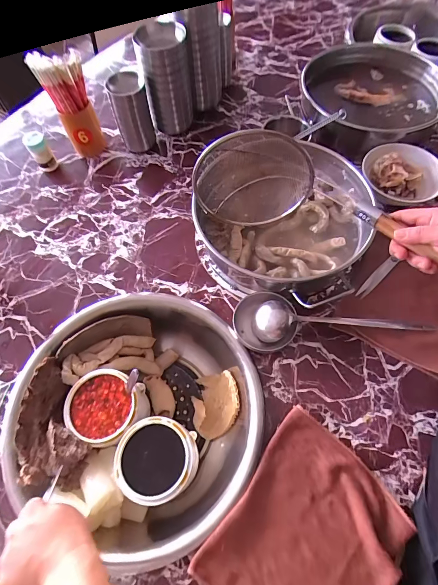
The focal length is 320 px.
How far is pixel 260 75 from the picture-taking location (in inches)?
38.79

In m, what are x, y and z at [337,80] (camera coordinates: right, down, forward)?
(0.340, -0.607, 0.921)

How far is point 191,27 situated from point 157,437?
820mm

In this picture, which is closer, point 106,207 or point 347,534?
point 347,534

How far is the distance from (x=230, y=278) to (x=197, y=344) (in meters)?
0.158

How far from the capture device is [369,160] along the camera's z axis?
0.755m

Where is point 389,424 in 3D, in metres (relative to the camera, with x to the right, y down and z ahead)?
(0.289, 0.224, 0.547)

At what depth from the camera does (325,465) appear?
0.510 meters

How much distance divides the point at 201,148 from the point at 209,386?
0.601 m

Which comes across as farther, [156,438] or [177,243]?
[177,243]

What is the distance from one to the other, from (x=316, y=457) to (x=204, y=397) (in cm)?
25.5

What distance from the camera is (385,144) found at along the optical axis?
762mm

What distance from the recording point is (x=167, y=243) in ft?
2.358

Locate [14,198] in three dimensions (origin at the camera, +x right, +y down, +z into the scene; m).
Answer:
(-0.497, -0.229, 0.785)

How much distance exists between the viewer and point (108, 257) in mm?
707

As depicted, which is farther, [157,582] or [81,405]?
[81,405]

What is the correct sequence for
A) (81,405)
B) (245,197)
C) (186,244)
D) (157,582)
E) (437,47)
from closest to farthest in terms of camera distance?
(157,582)
(81,405)
(245,197)
(186,244)
(437,47)

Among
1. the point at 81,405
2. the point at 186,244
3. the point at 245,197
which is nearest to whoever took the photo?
the point at 81,405

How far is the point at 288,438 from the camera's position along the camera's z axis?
1.727 ft

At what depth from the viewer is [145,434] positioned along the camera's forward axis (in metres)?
0.535

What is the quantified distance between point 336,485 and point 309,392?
0.477 feet

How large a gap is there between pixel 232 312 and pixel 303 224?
0.834 feet

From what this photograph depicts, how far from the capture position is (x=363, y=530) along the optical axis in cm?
47.5
